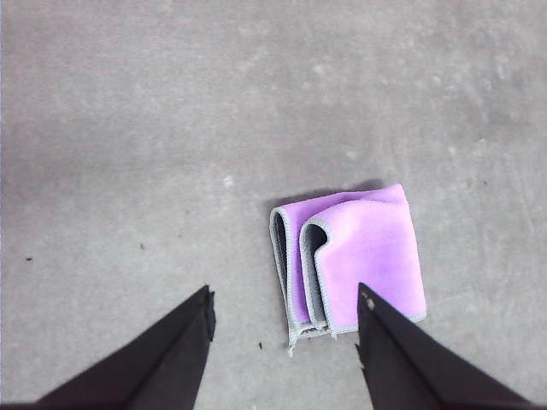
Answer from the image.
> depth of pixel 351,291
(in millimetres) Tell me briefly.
Looks like 343 millimeters.
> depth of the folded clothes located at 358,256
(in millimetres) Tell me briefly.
Looks like 350 millimeters.
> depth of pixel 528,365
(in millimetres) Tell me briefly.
Looks like 427 millimeters.
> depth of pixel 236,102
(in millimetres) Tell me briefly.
Looks like 345 millimeters.
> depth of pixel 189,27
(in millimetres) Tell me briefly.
Looks like 339 millimeters.
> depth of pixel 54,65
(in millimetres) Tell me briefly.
Looks like 295 millimeters.
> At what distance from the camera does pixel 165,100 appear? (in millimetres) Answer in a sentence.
I'd say 322 millimeters.
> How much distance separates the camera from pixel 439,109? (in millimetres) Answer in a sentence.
It's 432 millimeters away.
